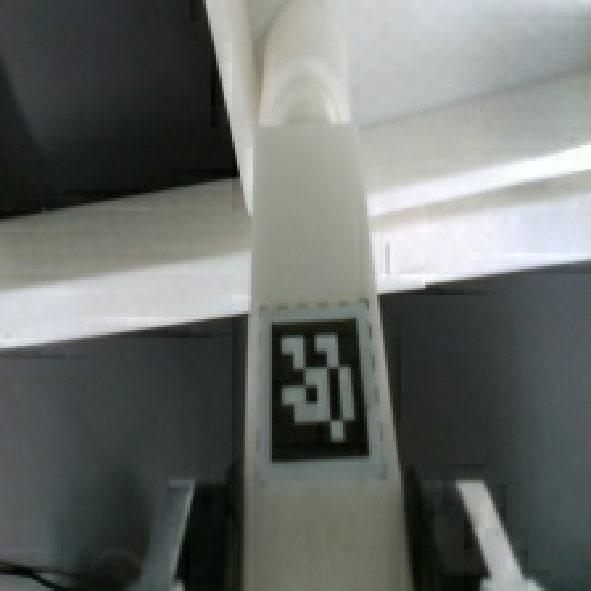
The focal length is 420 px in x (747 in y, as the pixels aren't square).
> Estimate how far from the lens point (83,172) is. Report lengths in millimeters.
It's about 195 mm away.
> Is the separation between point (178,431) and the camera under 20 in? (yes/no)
Yes.
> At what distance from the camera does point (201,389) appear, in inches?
Point (201,389) sits about 10.2 in away.
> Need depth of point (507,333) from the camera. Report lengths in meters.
I'd say 0.233 m.
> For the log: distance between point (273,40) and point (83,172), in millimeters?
Roughly 102 mm in a straight line.
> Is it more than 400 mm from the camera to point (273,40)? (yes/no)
No.
